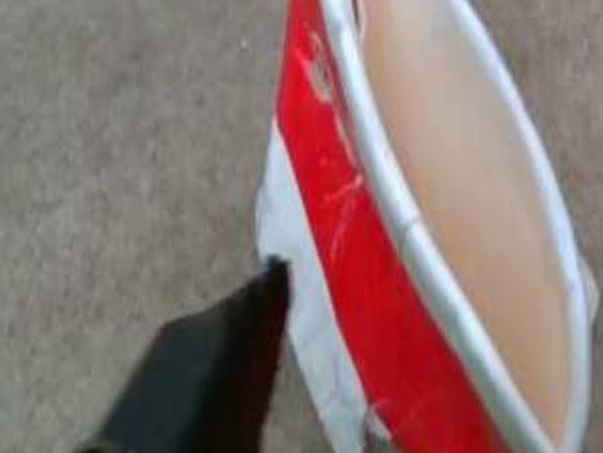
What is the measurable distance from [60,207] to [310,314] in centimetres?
11.0

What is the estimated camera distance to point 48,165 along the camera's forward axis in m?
0.259

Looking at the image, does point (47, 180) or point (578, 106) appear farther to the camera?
point (47, 180)

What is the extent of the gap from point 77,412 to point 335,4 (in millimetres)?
141

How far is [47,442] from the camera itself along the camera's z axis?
0.209 metres

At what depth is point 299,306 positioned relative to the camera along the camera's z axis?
18.4cm

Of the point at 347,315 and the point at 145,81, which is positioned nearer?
the point at 347,315

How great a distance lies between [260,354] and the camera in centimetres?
12.1

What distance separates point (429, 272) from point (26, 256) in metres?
0.184

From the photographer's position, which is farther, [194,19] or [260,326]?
[194,19]

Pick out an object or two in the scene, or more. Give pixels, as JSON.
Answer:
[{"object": "squashed red paper cup", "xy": [416, 225]}]

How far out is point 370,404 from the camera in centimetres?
16.4

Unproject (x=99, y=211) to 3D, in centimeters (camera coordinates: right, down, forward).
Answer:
(-6.6, -0.3, 24.1)

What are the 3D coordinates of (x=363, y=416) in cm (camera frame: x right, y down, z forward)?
(1.6, 3.7, 16.7)

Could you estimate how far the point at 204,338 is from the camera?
0.106 m

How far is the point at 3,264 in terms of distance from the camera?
0.246 m

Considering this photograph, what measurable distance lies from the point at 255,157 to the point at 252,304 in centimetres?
11.1

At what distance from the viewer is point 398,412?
0.513 ft
